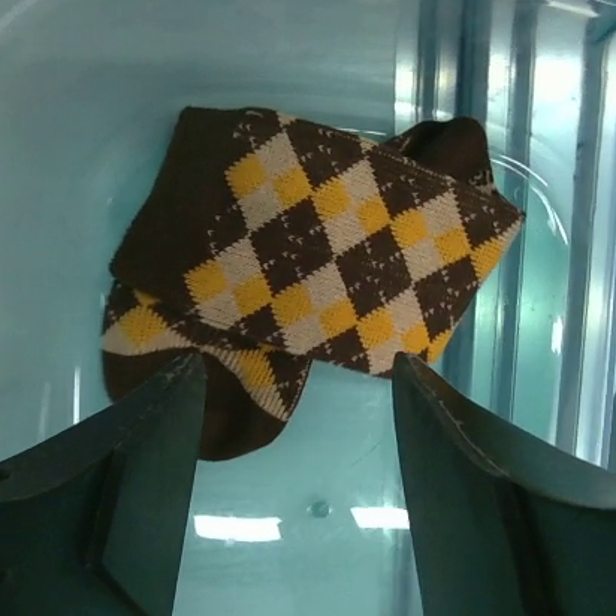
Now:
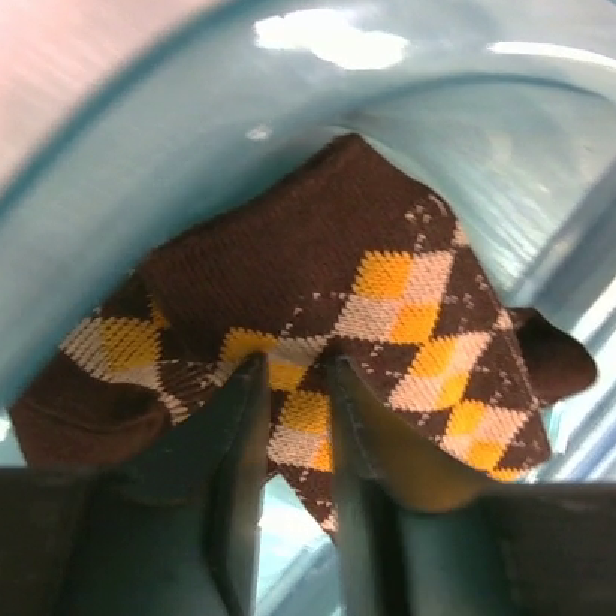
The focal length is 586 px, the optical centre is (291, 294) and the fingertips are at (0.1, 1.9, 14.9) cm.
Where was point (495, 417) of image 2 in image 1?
[431, 211]
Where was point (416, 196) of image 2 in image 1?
[235, 120]
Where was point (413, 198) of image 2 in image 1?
[233, 122]
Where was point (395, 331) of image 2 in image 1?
[282, 199]
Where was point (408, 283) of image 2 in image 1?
[264, 167]
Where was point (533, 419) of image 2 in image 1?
[459, 192]
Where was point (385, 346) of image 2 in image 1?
[283, 214]
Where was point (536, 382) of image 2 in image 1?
[434, 165]
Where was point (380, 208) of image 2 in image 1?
[215, 144]
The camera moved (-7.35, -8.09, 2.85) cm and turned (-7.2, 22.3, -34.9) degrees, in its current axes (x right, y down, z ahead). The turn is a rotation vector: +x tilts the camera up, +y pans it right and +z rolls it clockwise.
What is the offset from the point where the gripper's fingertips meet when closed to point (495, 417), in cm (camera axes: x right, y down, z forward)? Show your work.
Same point in image 1: (431, 211)
Lens distortion: small
Corrected for the turn = (431, 211) rotated by (7.2, -22.3, 34.9) degrees = (258, 169)
Shift in y = 169 - 417 = -248 px
Pixels from centre = 169 - 294 = -125 px
Depth = (focal length × move down - pixels from centre × move ahead) / shift = (586 × (-8.09) - (-125) × 2.85) / (-248) = (-4740.74 - (-356.25)) / (-248) = -4384.49 / (-248) = 17.7 cm
Right of the camera = (x - centre x) × depth / focal length = (495 - 291) × 17.7 / 586 = 6.2 cm
Down from the camera = (y - centre y) × depth / focal length = (417 - 294) × 17.7 / 586 = 3.7 cm
Offset = (right, down, depth) - fingertips = (6.2, 3.7, 17.7) - (0.1, 1.9, 14.9) = (6.1, 1.8, 2.8) cm
Between the fingers? no
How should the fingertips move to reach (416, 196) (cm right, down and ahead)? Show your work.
Same point in image 1: (235, 120)
Lens distortion: small
Corrected for the turn = (235, 120) rotated by (7.2, -22.3, 34.9) degrees = (146, -52)
Shift in x = 146 - 416 = -270 px
Pixels from centre = 146 - 291 = -145 px
Depth = (focal length × move right - pixels from centre × move ahead) / shift = (586 × (-7.35) - (-145) × 2.85) / (-270) = (-4307.1 - (-413.25)) / (-270) = -3893.85 / (-270) = 14.4 cm
Right of the camera = (x - centre x) × depth / focal length = (416 - 291) × 14.4 / 586 = 3.1 cm
Down from the camera = (y - centre y) × depth / focal length = (196 - 294) × 14.4 / 586 = -2.4 cm
Offset = (right, down, depth) - fingertips = (3.1, -2.4, 14.4) - (0.1, 1.9, 14.9) = (3.0, -4.3, -0.5) cm
Between the fingers? no
